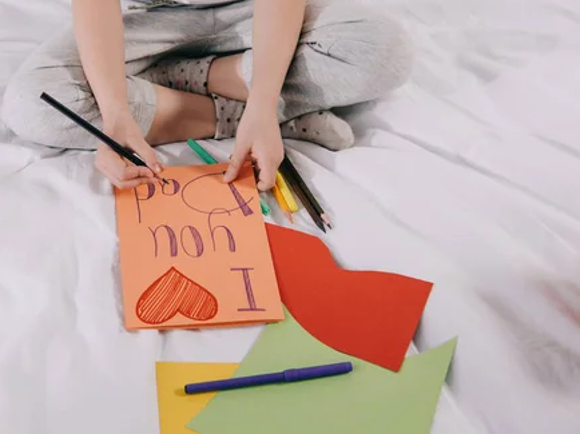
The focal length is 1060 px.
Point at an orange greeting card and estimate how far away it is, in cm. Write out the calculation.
Location: (195, 251)
Opposite edges: (154, 184), (239, 323)
Size in pixels = √((239 − 154)² + (323 − 184)²) = 163 px
Actual size ≈ 15.9 cm
Depth = focal length × actual size / size in pixels = 1060 × 15.9 / 163 = 103.4 cm
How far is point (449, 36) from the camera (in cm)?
129.5
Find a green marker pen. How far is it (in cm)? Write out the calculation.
Location: (213, 162)
Opposite edges: (187, 140), (270, 214)
Size in pixels = √((270 − 187)² + (214 − 140)²) = 111 px
Actual size ≈ 12.0 cm
Depth = focal length × actual size / size in pixels = 1060 × 12.0 / 111 = 114.6 cm
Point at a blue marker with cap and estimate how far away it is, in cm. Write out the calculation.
Location: (270, 378)
Opposite edges: (185, 390), (350, 367)
Size in pixels = √((350 − 185)² + (390 − 367)²) = 167 px
Actual size ≈ 14.7 cm
Depth = focal length × actual size / size in pixels = 1060 × 14.7 / 167 = 93.3 cm
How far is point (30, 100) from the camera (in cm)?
113.9
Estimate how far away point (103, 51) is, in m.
1.146
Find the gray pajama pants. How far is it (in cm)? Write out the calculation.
Location: (198, 32)
Opposite edges: (6, 92), (406, 40)
Size in pixels = √((406 − 6)² + (92 − 40)²) = 403 px
Actual size ≈ 45.4 cm
Depth = focal length × actual size / size in pixels = 1060 × 45.4 / 403 = 119.4 cm
